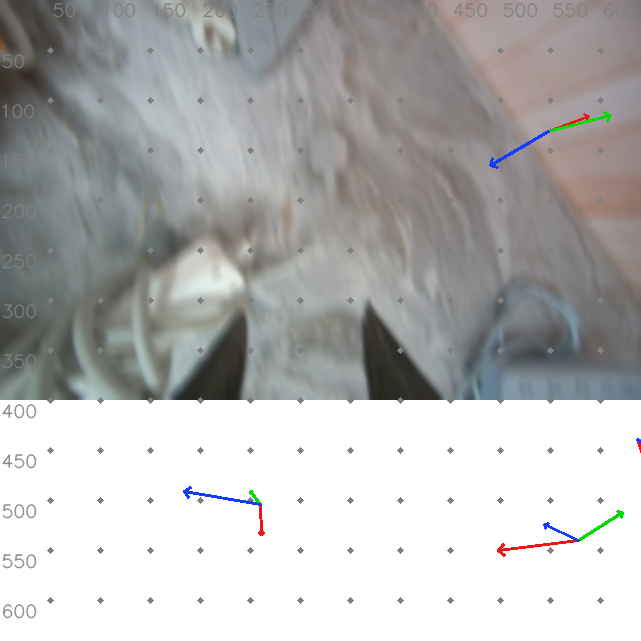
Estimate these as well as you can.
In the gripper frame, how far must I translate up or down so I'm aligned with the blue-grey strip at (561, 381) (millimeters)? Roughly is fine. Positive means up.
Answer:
-198
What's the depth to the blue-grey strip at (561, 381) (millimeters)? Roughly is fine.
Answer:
252
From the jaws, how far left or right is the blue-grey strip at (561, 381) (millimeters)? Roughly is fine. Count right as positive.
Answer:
285
